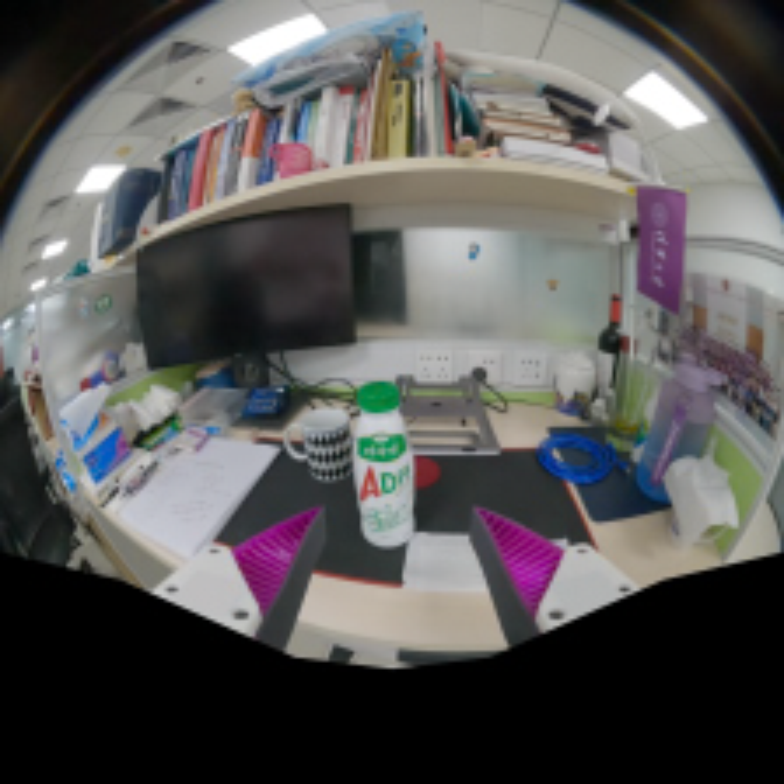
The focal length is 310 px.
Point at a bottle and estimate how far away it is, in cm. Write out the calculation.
Position in the image: (379, 463)
Edges: (355, 465), (411, 465)
Size in pixels = 411 - 355 = 56 px
True size ≈ 5.7 cm
Depth = focal length * true size / size in pixels = 310 * 5.7 / 56 = 31.6 cm
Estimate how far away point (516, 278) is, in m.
0.65
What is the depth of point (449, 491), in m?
0.44
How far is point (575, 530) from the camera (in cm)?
32.7
